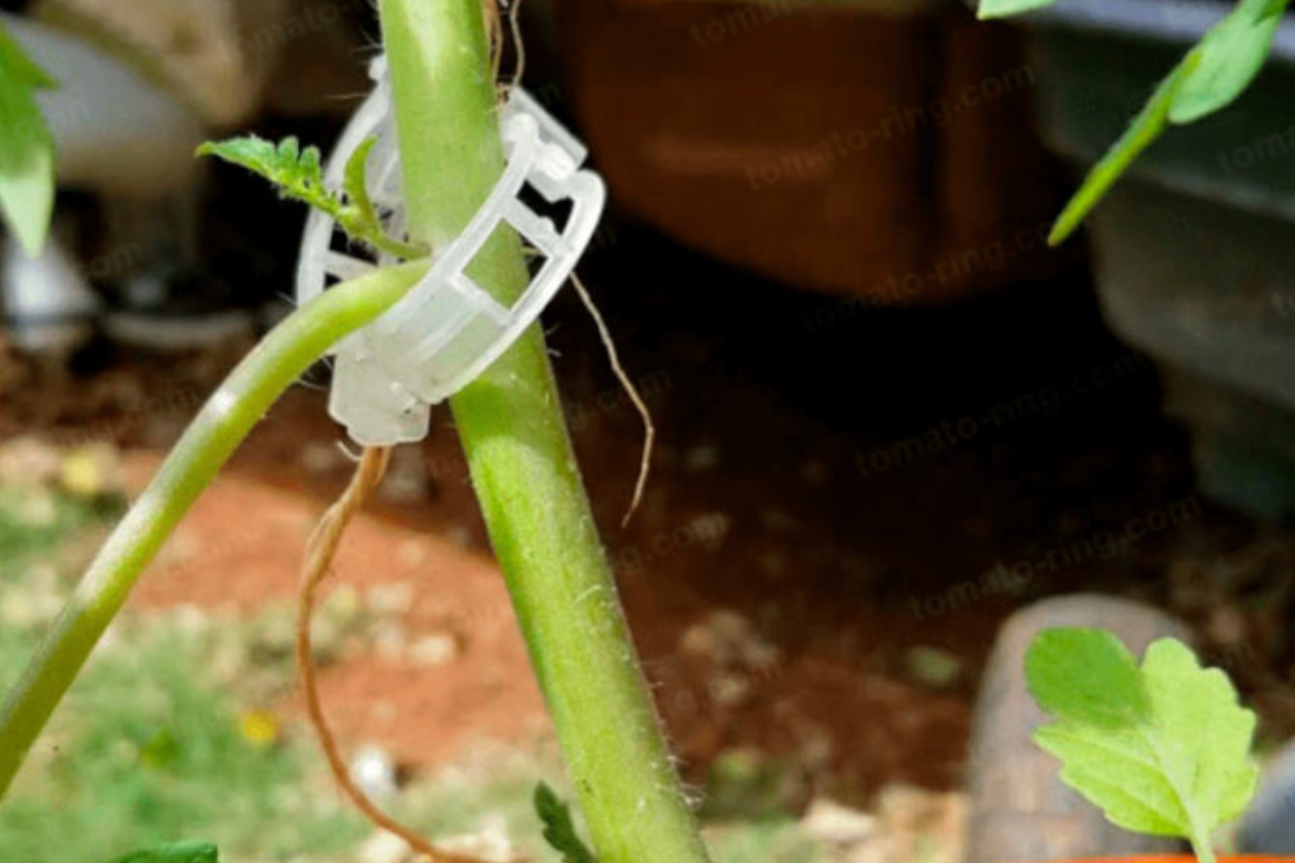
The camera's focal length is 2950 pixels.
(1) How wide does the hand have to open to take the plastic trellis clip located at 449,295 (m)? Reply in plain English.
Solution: A gripper closing on the plastic trellis clip located at 449,295 needs an opening of about 0.023 m.
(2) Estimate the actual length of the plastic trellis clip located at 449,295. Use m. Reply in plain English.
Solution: The estimate for the length of the plastic trellis clip located at 449,295 is 0.033 m.
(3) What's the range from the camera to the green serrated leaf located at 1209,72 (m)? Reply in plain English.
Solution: From the lens, the green serrated leaf located at 1209,72 is about 0.270 m away.
